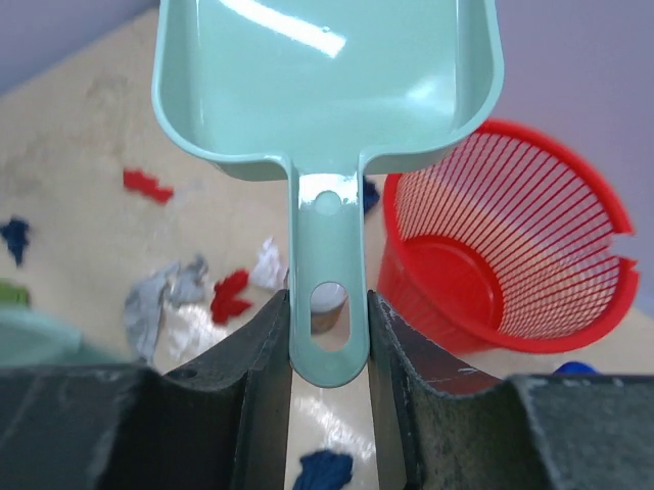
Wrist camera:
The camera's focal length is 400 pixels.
(1) Out of the pan at x=327, y=82 and the spot at x=365, y=152, which one is the farther away?
Solution: pan at x=327, y=82
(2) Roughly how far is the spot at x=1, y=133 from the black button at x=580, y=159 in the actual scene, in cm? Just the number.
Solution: not in frame
(3) Find the real distance, not the image one, between the spot at x=213, y=79 and the spot at x=475, y=180. (Unit: cm) Just the number.
Solution: 39.9
(4) Give the pixel coordinates of a red basket.
Solution: x=501, y=265
